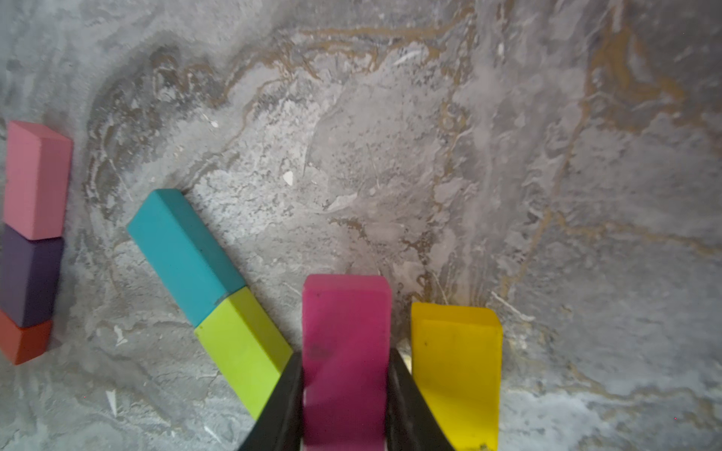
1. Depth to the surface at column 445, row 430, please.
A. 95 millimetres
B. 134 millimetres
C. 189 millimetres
A.
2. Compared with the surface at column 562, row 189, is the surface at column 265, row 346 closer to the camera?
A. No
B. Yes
A.
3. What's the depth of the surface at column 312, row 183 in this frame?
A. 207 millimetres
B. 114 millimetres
B.
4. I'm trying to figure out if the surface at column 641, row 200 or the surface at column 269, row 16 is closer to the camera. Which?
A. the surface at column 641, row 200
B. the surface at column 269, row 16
A.
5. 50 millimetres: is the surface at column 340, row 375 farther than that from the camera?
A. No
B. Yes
B.
